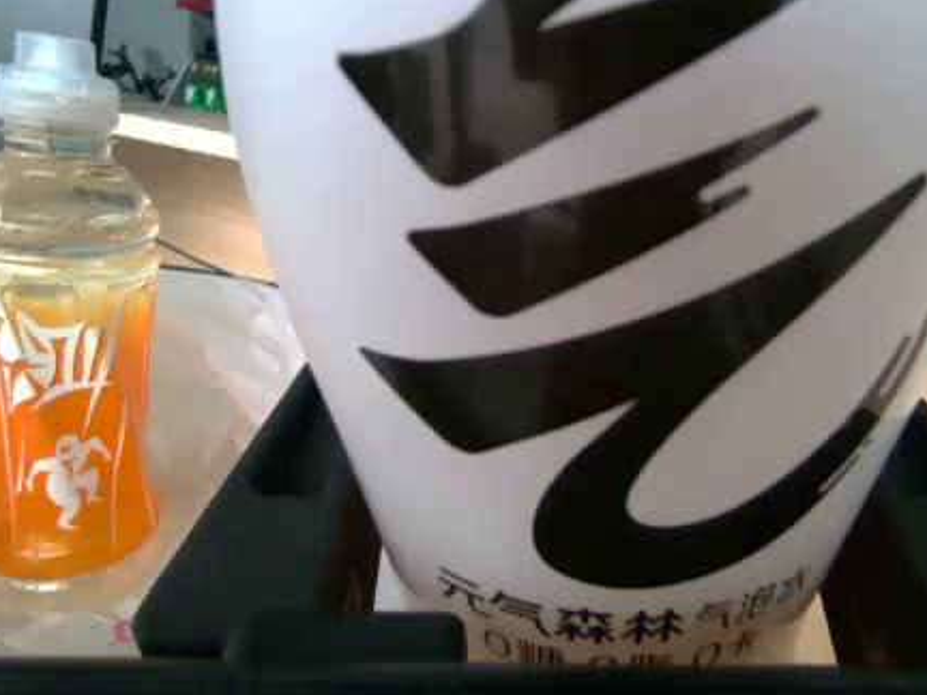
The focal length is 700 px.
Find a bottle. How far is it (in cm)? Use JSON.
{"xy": [52, 213], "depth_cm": 25.5}
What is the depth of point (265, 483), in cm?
8.2
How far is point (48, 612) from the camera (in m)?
0.29
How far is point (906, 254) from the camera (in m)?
0.05
